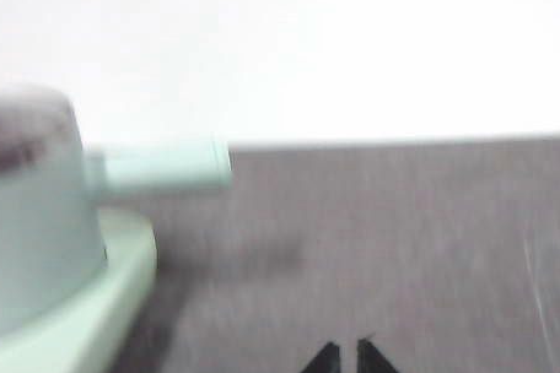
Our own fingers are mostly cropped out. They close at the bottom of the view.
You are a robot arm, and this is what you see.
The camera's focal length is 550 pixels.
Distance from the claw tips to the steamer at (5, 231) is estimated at 22.3 centimeters.
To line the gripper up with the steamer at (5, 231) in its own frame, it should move 16.6 centimeters left and 2.7 centimeters down.
